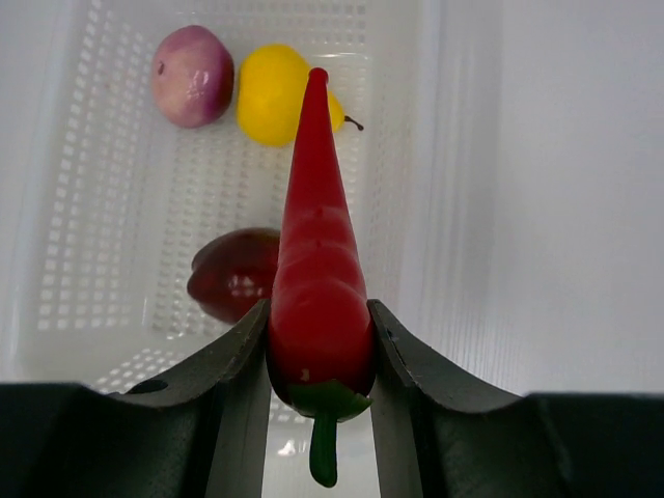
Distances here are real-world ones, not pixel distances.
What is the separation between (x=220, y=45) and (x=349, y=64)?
0.111m

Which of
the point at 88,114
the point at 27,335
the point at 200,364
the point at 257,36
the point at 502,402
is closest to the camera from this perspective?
the point at 502,402

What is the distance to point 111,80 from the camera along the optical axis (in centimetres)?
31.5

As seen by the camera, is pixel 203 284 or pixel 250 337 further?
pixel 203 284

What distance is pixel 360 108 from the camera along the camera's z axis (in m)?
0.356

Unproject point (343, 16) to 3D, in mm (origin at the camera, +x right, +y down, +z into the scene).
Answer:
(10, -195, 332)

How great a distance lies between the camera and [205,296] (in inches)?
11.40

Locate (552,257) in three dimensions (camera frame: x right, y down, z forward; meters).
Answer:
(0.182, 0.004, 0.333)

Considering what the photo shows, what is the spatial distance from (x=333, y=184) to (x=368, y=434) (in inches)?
6.29

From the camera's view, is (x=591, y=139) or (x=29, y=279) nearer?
(x=29, y=279)

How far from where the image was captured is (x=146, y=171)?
357 millimetres

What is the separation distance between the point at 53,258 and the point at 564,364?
0.394 m

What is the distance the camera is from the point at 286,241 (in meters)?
0.144

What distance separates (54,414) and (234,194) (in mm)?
339

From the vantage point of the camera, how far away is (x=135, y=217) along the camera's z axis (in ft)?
1.155

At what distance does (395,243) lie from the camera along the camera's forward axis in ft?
0.886

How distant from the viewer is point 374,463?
1.064 ft

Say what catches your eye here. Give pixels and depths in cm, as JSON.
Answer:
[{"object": "pinkish onion", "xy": [192, 76], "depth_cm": 30.9}, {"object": "red chili", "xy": [316, 259], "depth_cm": 13.0}, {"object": "dark red apple", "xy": [233, 272], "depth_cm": 27.9}, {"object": "yellow pear", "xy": [272, 95], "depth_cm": 30.0}]
